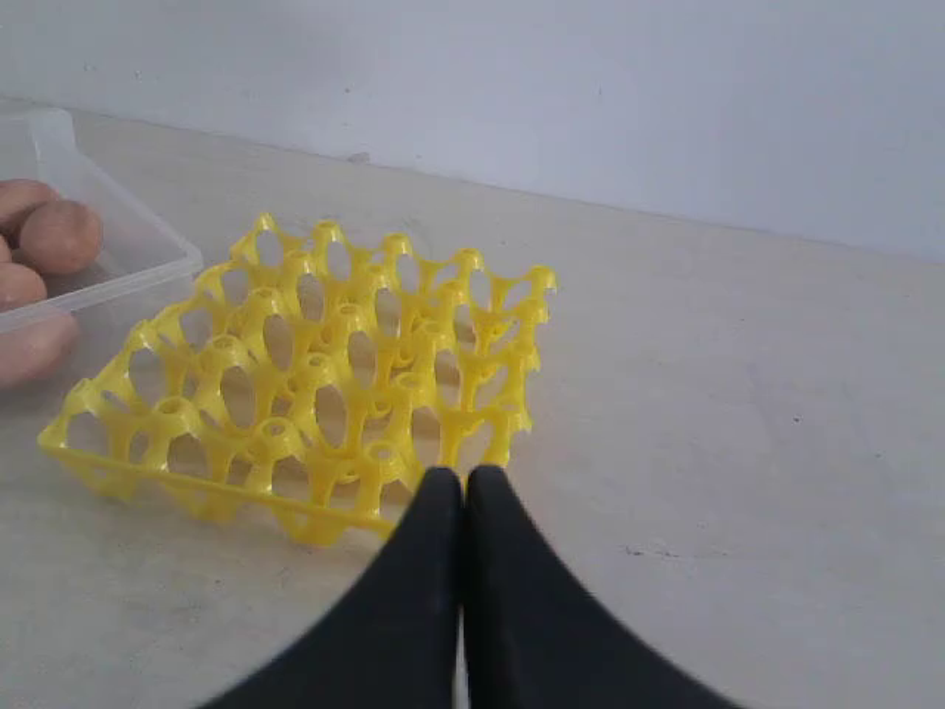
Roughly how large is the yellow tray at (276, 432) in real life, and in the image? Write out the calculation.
Physical span: about 21.1 cm
Opposite edges: (126, 340), (529, 425)
Apparent span = sqrt((529 - 126)^2 + (425 - 340)^2) = 412 px
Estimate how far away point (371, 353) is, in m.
0.437
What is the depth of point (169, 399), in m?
0.333
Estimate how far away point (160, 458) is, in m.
0.322
